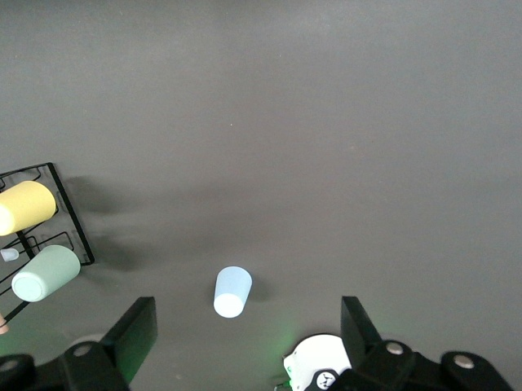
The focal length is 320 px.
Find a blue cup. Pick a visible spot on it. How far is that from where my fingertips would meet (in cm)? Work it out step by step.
Where the fingertips would meet: pixel (242, 311), depth: about 16.4 cm
Blue cup: pixel (232, 290), depth: about 60.0 cm
Forward = object depth - fingertip depth = 60.0 - 16.4 = 43.6 cm
Right of the fingertips: about -4.7 cm
Down from the fingertips: about 11.9 cm
Total distance = sqrt(forward^2 + right^2 + down^2) = sqrt(43.6^2 + (-4.7)^2 + 11.9^2) = 45.4 cm
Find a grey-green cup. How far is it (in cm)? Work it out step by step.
Location: (44, 273)
Opposite edges: (33, 257), (56, 290)
Size in the image = sqrt((56 - 33)^2 + (290 - 257)^2) = 40 px
Actual size: about 6.9 cm
Depth = focal length * actual size / size in the image = 320 * 6.9 / 40 = 55.2 cm
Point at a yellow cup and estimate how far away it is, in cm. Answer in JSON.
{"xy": [27, 206], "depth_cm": 51.2}
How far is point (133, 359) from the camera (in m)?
0.126
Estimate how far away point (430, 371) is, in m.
0.099
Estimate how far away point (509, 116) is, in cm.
54.5
